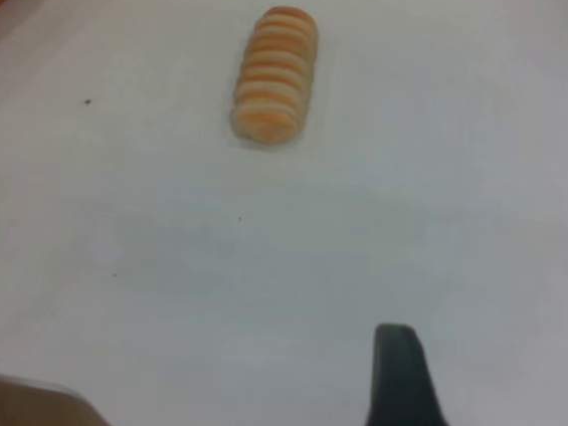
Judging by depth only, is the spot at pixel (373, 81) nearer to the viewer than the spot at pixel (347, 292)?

No

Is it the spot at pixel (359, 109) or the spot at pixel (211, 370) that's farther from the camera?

spot at pixel (359, 109)

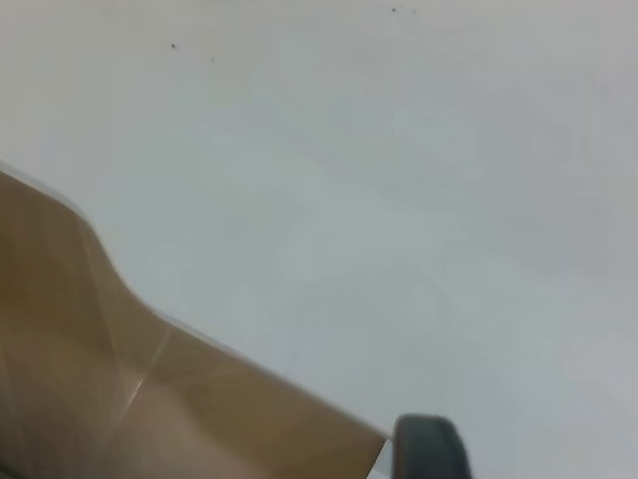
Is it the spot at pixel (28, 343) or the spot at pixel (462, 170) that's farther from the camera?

spot at pixel (28, 343)

